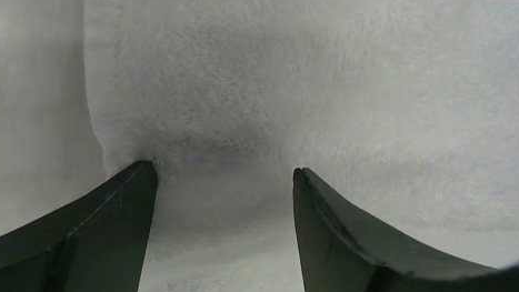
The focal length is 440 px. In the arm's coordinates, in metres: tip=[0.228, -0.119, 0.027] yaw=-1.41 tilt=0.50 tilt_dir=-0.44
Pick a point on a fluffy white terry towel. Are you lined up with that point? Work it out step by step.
Fluffy white terry towel: pixel (368, 19)
Where the gripper would land: (218, 167)
Error right in the picture ≈ 0.050 m
Error up in the picture ≈ 0.050 m
Picture right, in the arm's axes = (cos(yaw), sin(yaw)) = (cos(-1.41), sin(-1.41)) = (0.160, -0.987)
Picture up, in the arm's axes = (-sin(yaw), cos(yaw)) = (0.987, 0.160)
Move = error right * picture right + error up * picture up = 0.050 * (0.160, -0.987) + 0.050 * (0.987, 0.160) = (0.057, -0.041) m
Target = tip + move = (0.228, -0.119) + (0.057, -0.041) = (0.285, -0.160) m
Distance to move = sqrt(0.057^2 + (-0.041)^2) = 0.070 m
Lined up (within 0.02 m)? 0.070 >= 0.02, so no
